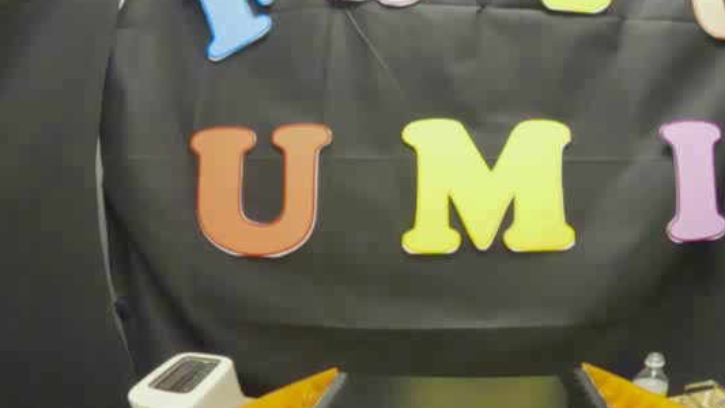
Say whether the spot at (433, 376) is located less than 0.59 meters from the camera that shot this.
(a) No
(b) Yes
(a)
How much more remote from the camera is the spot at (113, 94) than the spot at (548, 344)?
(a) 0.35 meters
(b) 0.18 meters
(b)
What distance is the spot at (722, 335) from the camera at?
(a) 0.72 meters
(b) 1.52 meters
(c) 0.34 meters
(a)
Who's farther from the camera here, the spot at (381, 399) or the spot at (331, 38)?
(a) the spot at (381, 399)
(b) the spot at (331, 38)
(b)
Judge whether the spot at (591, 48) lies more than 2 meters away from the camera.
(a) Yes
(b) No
(b)
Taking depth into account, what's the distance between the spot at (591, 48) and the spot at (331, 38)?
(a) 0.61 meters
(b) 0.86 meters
(a)
